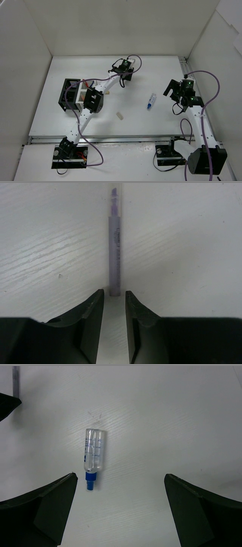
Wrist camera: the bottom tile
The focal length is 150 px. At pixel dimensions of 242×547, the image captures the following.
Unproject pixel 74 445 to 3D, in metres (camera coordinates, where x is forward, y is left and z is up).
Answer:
(0.335, 0.101, 0.025)

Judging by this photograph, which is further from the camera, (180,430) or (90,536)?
(90,536)

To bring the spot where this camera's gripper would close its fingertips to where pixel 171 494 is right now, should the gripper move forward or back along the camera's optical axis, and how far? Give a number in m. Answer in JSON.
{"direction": "back", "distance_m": 0.022}

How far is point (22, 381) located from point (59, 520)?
392 mm

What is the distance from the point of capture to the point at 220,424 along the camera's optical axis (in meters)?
0.253

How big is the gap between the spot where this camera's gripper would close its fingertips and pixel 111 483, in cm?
17.4

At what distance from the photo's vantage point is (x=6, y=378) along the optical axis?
373 mm

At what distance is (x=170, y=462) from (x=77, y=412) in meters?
0.223

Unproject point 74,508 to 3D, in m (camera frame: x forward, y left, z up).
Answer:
(0.349, 0.106, -0.124)

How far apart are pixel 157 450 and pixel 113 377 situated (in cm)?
17.2

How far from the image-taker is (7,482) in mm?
403

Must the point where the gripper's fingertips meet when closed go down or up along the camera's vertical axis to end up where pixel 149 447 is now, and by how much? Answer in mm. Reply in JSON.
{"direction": "up", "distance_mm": 38}

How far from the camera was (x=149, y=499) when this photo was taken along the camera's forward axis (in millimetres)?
298

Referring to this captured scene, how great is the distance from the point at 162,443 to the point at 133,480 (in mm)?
95

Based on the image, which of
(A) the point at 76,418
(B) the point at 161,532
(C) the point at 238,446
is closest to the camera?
(C) the point at 238,446

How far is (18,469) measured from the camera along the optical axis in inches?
15.27

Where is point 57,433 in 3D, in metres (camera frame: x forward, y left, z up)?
(0.346, 0.144, 0.053)

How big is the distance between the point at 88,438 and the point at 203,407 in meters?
0.217

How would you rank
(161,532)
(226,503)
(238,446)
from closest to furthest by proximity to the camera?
1. (226,503)
2. (238,446)
3. (161,532)

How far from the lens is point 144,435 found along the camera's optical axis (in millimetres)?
291

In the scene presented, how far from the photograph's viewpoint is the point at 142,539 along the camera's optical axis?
309 mm

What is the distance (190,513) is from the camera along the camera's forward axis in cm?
9.3

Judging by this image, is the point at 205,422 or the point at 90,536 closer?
the point at 205,422

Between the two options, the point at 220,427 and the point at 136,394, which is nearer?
the point at 220,427

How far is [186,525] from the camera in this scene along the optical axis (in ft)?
0.319

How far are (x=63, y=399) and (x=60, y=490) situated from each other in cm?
28.3

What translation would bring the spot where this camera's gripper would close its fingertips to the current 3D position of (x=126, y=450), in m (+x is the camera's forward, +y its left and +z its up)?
(0.154, -0.015, 0.031)
